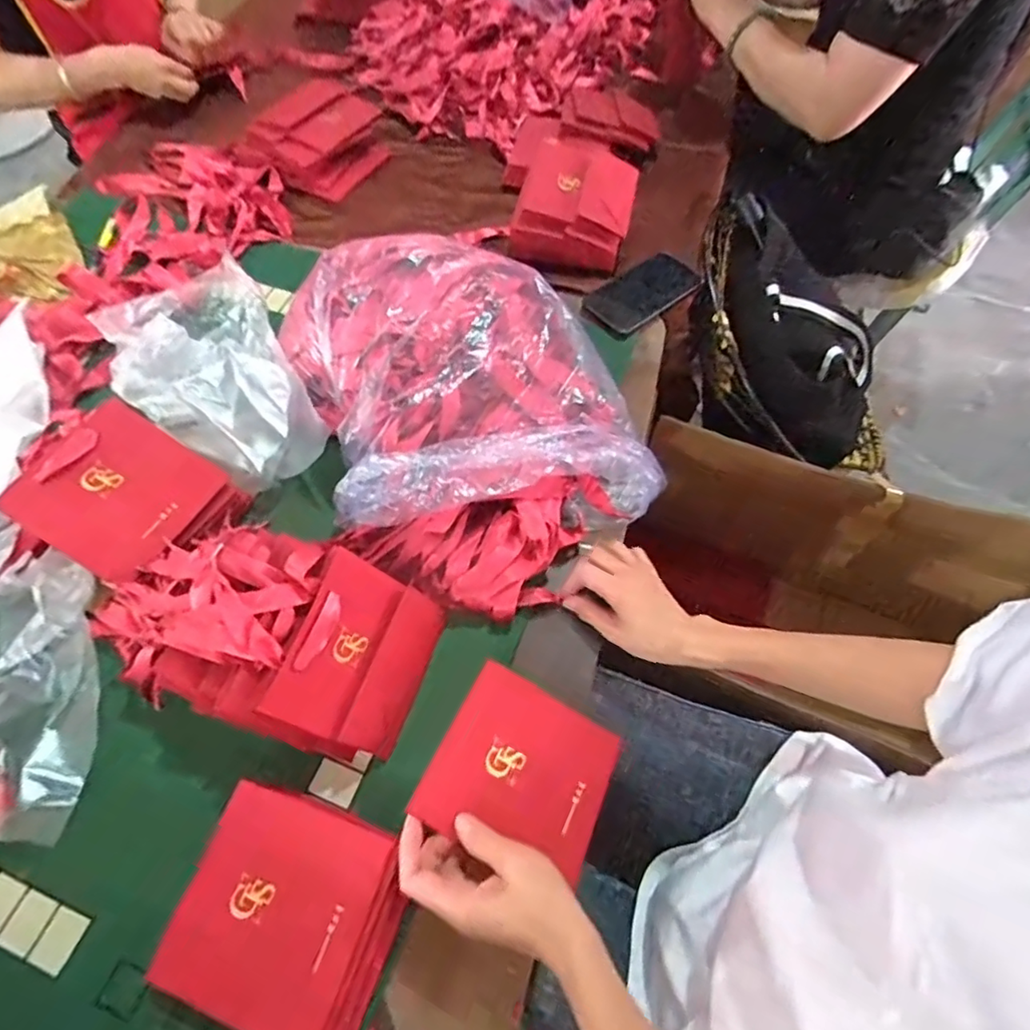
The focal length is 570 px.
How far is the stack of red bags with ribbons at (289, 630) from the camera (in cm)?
48.0
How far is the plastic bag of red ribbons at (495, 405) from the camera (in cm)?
57.2
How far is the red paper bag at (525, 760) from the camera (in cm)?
46.5
